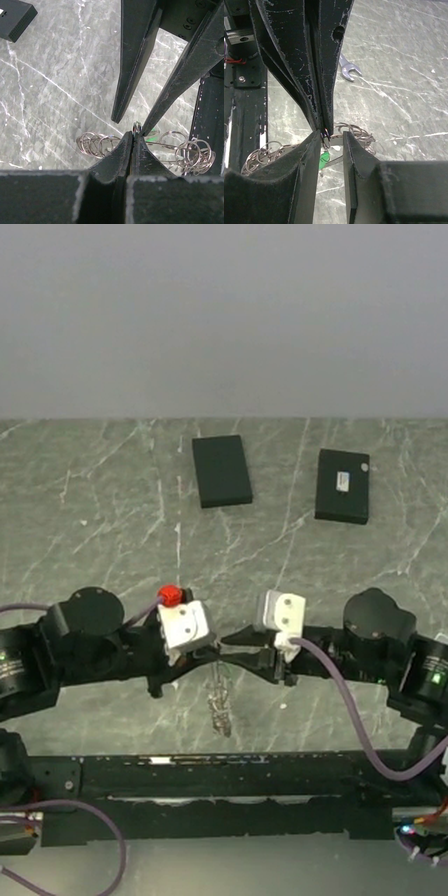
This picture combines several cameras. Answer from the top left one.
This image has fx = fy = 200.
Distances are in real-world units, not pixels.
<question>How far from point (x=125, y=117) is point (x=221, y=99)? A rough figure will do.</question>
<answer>About 19 centimeters</answer>
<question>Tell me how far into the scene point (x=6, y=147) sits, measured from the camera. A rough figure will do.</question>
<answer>About 42 centimeters</answer>
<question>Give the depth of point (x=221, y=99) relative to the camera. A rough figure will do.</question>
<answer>About 37 centimeters</answer>
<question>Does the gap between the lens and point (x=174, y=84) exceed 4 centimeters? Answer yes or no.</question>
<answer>Yes</answer>
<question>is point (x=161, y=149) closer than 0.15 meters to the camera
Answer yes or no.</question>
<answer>No</answer>
